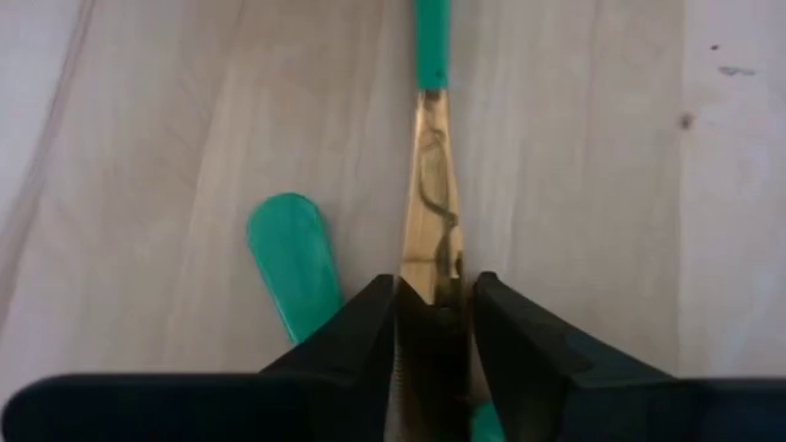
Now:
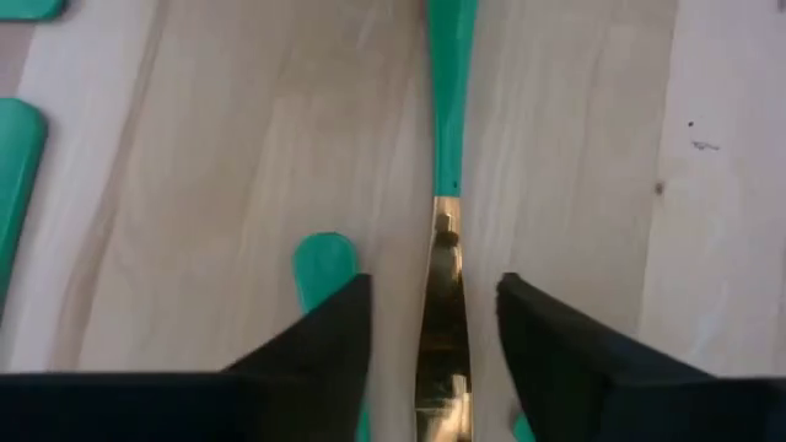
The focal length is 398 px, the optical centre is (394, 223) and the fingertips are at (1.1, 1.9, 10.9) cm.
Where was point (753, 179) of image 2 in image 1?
out of view
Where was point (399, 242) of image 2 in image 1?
[379, 204]
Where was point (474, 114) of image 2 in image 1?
[459, 51]
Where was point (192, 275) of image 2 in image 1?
[131, 262]
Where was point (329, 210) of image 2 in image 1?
[294, 173]
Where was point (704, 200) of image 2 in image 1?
[742, 133]
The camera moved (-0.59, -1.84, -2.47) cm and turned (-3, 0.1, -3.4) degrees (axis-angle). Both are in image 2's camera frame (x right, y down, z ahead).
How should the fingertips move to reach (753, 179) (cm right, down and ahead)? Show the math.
Same point in image 1: out of view, so can't triangulate
Depth by eye ~ 14.1 cm
Right of the camera ~ 12.9 cm
Down from the camera ~ -1.6 cm
Offset = (right, down, depth) - fingertips = (12.9, -1.6, 14.1) - (1.1, 1.9, 10.9) = (11.8, -3.5, 3.2) cm
Would the fingertips close on that exact spot? no
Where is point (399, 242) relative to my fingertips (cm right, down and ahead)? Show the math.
Same point in image 1: (379, 204)
Lens distortion: small
Corrected for the turn = (379, 204) rotated by (3, -0.1, 3.4) degrees = (380, 182)
Disparity in y = 182 - 242 = -60 px
Pixels from centre = 182 - 223 = -41 px
Depth = (focal length * move down - pixels from centre * move ahead) / disparity = (398 * (-1.84) - (-41) * (-2.47)) / (-60) = (-732.32 - 101.27) / (-60) = -833.59 / (-60) = 13.9 cm
Right of the camera = (x - centre x) * depth / focal length = (399 - 394) * 13.9 / 398 = 0.2 cm
Down from the camera = (y - centre y) * depth / focal length = (242 - 223) * 13.9 / 398 = 0.7 cm
Offset = (right, down, depth) - fingertips = (0.2, 0.7, 13.9) - (1.1, 1.9, 10.9) = (-0.9, -1.2, 3.0) cm
Would the fingertips close on that exact spot? no
